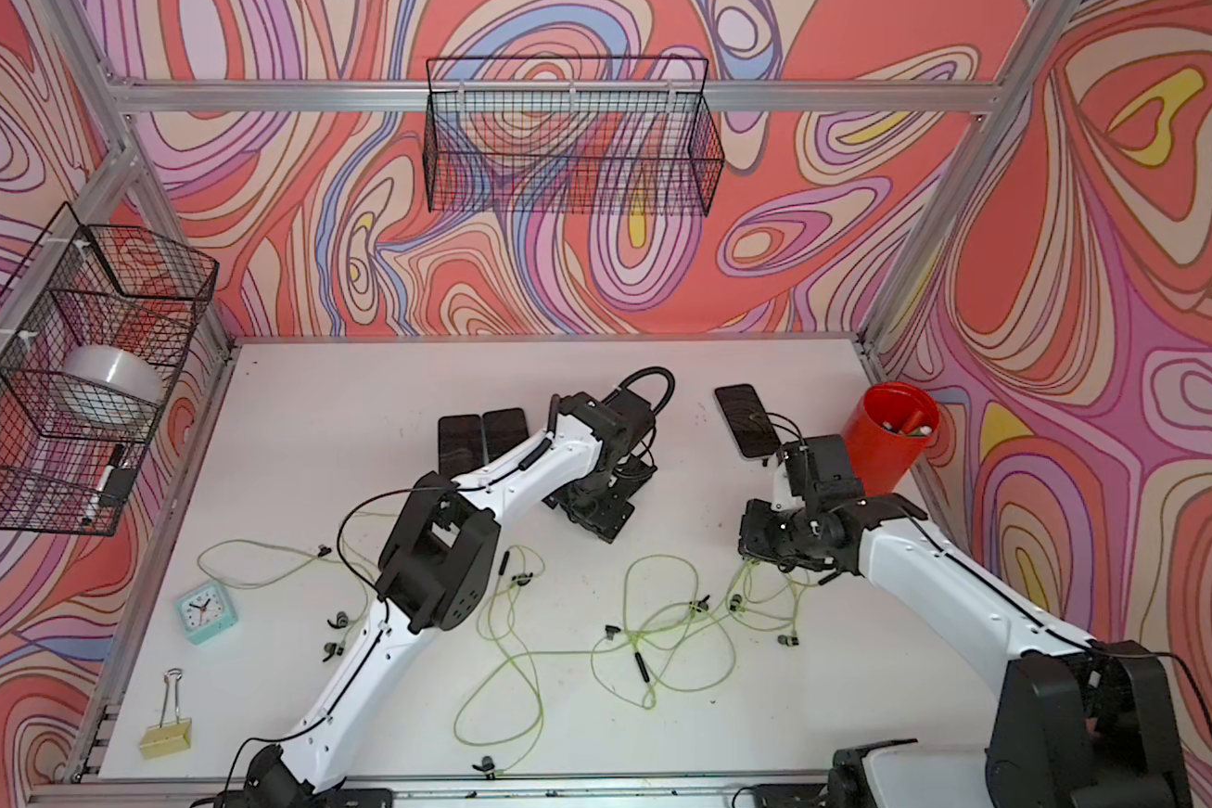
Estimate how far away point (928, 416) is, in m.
0.953
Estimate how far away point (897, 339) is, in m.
1.201
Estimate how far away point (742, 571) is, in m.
0.931
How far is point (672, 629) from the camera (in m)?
0.894
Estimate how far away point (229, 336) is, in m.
1.252
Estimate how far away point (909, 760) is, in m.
0.596
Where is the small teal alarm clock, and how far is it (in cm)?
(209, 609), 89.3 cm
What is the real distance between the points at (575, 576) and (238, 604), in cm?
45.9
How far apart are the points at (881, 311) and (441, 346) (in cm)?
79.0
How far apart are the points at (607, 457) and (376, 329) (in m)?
0.629
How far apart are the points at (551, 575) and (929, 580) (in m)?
0.497
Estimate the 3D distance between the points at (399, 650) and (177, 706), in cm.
38.8
